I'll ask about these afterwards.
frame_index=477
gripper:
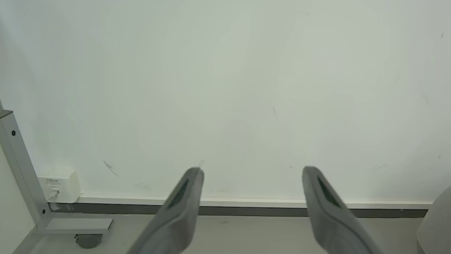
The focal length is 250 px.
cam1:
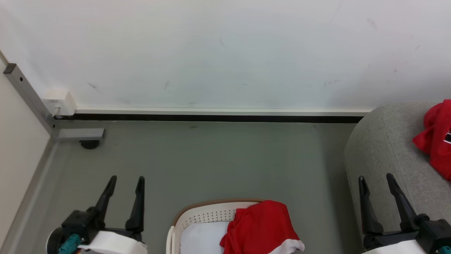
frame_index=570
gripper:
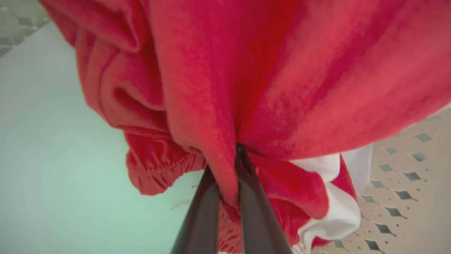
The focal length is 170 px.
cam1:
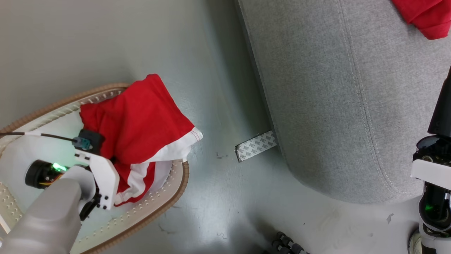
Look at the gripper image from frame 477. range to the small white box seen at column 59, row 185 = 708mm.
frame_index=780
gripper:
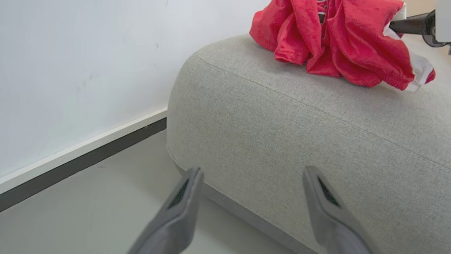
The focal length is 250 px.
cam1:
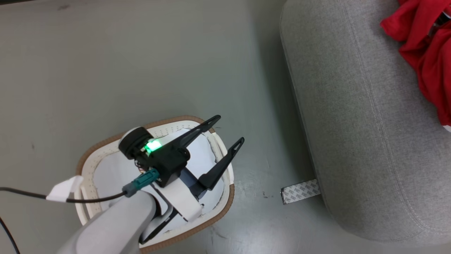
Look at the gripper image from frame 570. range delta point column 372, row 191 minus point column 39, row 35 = 200mm.
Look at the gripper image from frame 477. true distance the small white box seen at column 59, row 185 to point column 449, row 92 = 1122mm.
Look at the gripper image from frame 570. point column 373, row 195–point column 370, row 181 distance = 24mm.
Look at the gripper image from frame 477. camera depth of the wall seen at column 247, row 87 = 646mm.
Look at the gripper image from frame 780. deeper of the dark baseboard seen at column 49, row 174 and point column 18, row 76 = The dark baseboard seen at column 49, row 174.
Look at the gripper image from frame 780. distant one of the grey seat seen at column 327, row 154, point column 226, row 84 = Point column 226, row 84.
